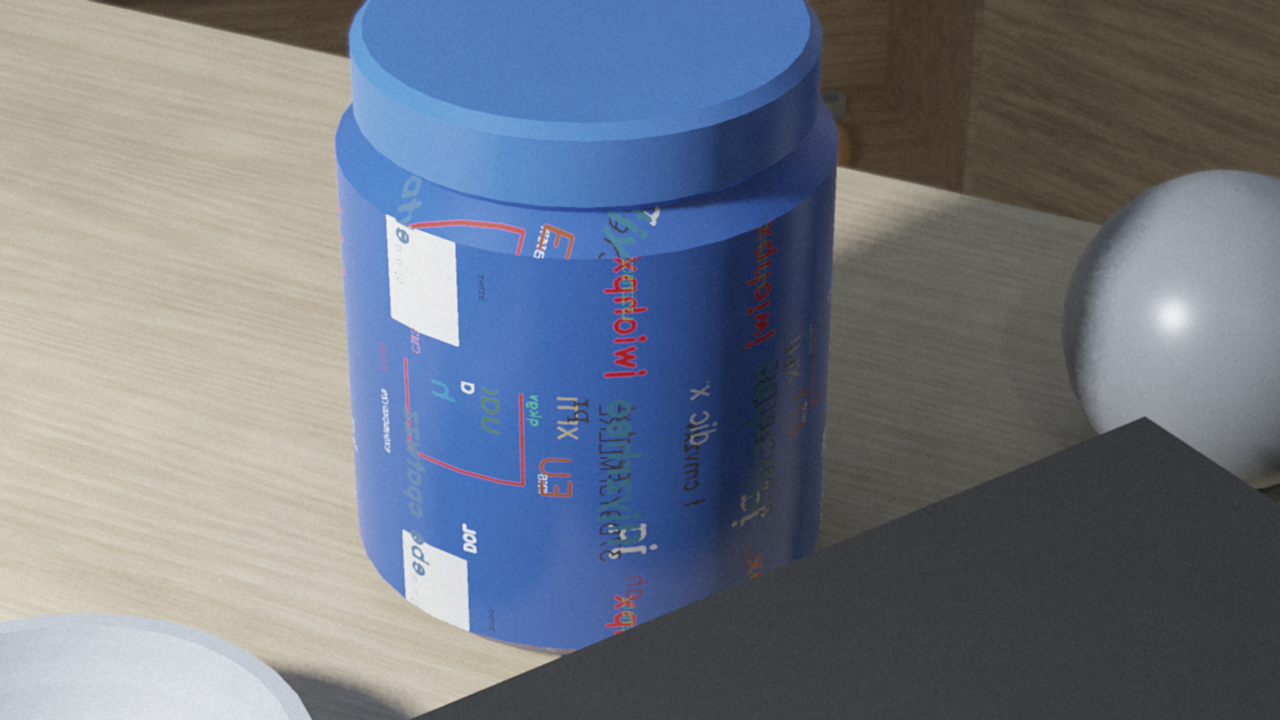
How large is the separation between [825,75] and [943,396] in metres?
1.961

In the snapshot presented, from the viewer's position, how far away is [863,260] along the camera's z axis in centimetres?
57.5

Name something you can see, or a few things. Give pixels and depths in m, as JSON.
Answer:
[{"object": "ball", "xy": [1185, 319], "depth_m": 0.471}]

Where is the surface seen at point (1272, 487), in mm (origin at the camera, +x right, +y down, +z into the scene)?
(114, 23, 506)

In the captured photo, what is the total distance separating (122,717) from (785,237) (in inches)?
4.96

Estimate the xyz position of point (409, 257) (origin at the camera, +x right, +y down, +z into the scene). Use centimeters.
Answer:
(-3.5, -1.6, 42.8)

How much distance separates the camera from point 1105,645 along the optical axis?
0.403 meters

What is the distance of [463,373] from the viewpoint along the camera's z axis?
433mm

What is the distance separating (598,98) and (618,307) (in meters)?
0.031

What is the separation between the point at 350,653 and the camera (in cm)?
46.4

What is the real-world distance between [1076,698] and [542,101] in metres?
0.117

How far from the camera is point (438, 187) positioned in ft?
1.393

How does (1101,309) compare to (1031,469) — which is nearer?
(1031,469)

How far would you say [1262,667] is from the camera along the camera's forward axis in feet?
1.310

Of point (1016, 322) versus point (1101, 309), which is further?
point (1016, 322)

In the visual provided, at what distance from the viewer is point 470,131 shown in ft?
1.356

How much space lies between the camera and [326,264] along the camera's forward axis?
0.573m

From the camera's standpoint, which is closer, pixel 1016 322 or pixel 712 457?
pixel 712 457
